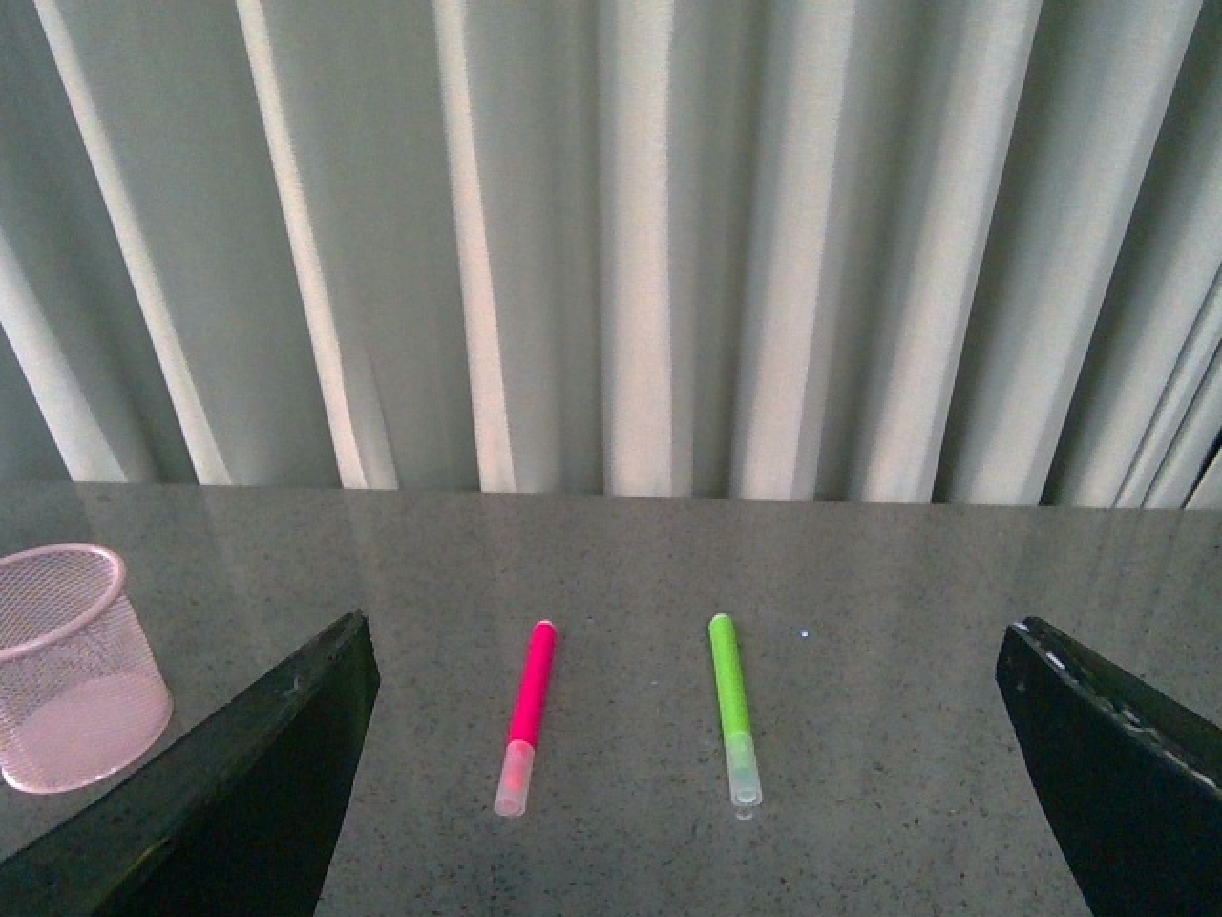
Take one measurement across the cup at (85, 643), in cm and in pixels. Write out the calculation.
True size ≈ 12.6 cm
Opposite edges: (85, 545), (85, 786)
Size in the image = 786 − 545 = 241 px
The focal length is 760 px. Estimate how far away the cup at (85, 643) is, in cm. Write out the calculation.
Distance = focal length × true size / size in the image = 760 × 12.6 / 241 = 39.7 cm
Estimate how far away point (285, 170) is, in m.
0.518
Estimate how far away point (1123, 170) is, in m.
0.495
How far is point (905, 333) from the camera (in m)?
0.575
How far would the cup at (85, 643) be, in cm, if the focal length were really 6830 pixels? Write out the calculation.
Distance = focal length × true size / size in the image = 6830 × 12.6 / 241 = 357.1 cm
